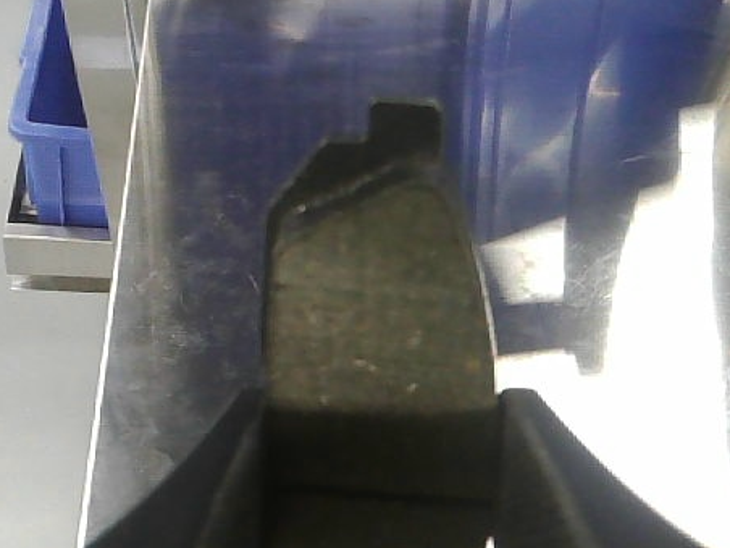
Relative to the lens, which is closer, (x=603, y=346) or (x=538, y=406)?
(x=538, y=406)

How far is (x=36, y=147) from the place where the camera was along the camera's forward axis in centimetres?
86.4

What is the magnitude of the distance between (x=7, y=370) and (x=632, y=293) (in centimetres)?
101.5

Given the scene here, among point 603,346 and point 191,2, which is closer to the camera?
point 603,346

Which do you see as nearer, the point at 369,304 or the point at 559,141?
the point at 369,304

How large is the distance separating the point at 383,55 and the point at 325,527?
0.44 metres

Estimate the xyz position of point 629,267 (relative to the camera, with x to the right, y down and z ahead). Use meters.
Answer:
(0.143, -0.004, 0.429)

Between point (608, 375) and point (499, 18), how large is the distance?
293 millimetres

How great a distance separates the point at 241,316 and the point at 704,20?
43.5 centimetres

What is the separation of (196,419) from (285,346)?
253 mm

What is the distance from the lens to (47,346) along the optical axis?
1.20 m

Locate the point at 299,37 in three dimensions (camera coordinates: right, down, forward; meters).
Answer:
(-0.043, -0.155, 0.521)

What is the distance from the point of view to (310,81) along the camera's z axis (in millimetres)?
495

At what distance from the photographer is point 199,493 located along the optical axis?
0.292 feet

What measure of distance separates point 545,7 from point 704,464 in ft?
1.17

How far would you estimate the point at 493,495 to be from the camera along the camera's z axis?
12.7cm

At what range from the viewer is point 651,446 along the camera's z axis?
0.36 metres

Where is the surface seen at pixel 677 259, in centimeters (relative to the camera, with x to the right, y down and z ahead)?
(17.3, -0.8, 43.7)

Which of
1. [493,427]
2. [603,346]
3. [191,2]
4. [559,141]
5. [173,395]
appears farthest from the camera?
[191,2]

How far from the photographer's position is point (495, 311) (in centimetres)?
40.1

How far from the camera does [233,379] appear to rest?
360 millimetres

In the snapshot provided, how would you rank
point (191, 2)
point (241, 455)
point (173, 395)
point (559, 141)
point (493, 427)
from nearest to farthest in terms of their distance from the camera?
point (241, 455)
point (493, 427)
point (173, 395)
point (559, 141)
point (191, 2)

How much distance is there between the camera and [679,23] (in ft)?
1.92
